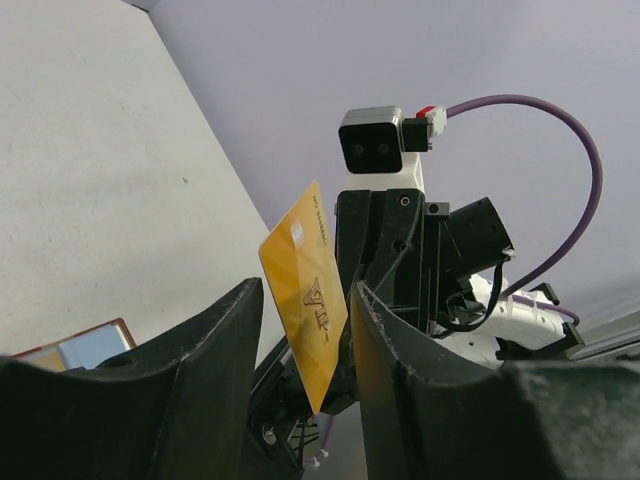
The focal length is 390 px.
Say the depth of the surface at (37, 135). Tell me briefly.
Answer:
Looks like 44.5 cm.
Guess how far the surface at (528, 23) is from the lens. Tell me briefly.
Answer:
Somewhere near 65.6 cm.
is the surface at (115, 162) more distant from the lens than the surface at (575, 266)
Answer:
No.
What is the distance between the camera and the surface at (553, 277)? Answer in a sentence.
Answer:
It's roughly 76.0 cm from the lens.
What's the z-distance of the surface at (510, 36) from the camera? Answer in a sentence.
Answer:
The camera is 66.7 cm from the surface at (510, 36).
